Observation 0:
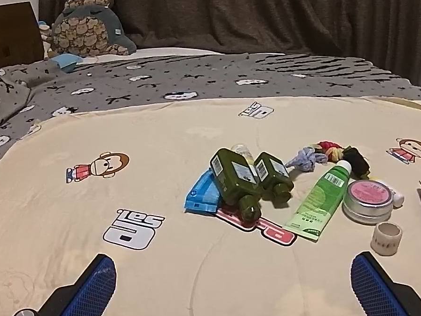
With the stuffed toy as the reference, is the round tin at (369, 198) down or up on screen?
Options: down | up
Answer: down
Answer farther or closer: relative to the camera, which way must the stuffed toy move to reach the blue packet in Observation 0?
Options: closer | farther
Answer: closer
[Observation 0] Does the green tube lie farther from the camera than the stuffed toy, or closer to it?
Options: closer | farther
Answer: closer
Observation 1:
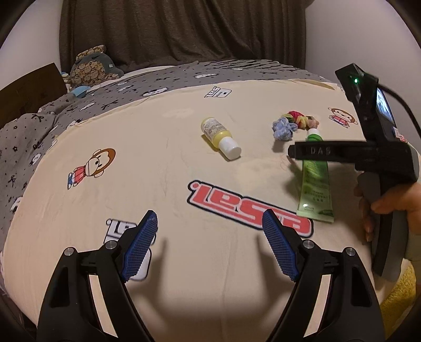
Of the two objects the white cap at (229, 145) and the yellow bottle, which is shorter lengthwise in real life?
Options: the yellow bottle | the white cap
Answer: the white cap
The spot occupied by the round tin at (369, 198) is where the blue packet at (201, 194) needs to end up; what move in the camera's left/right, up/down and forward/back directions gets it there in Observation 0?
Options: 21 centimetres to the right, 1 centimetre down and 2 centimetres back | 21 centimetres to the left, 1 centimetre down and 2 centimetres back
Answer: 21 centimetres to the right, 1 centimetre down and 2 centimetres back
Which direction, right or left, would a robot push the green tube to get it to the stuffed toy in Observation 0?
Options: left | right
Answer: left
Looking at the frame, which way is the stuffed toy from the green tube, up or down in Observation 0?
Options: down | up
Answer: up
